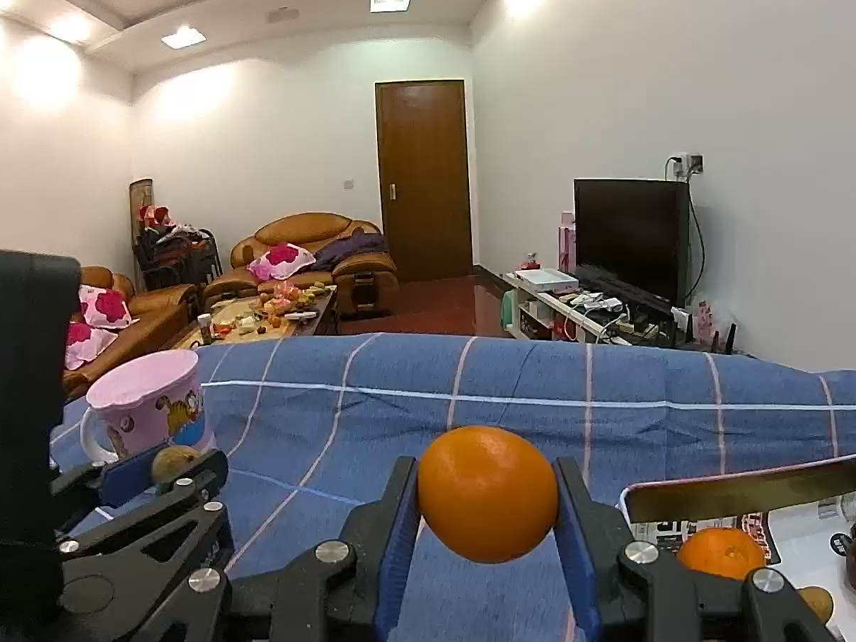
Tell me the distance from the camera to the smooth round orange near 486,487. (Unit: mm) 100 mm.
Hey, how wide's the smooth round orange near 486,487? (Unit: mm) 35 mm.
